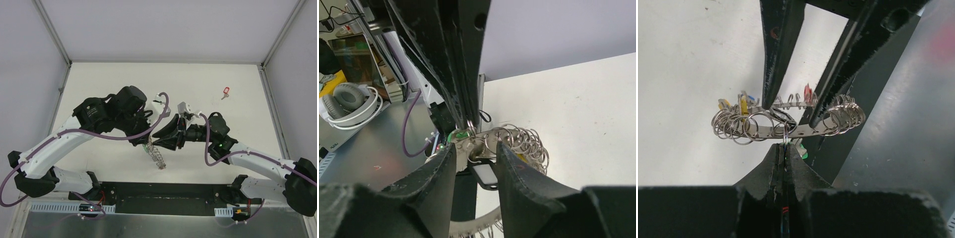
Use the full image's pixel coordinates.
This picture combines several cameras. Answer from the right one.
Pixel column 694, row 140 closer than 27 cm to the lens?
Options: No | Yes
No
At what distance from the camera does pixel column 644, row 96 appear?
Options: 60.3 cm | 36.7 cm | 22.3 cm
36.7 cm
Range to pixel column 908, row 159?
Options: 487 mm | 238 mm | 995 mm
487 mm
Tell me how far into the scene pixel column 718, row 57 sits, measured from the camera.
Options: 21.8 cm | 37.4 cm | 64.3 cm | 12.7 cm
37.4 cm
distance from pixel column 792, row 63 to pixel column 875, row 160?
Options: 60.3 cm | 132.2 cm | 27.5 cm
27.5 cm
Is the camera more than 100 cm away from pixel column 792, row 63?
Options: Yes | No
No
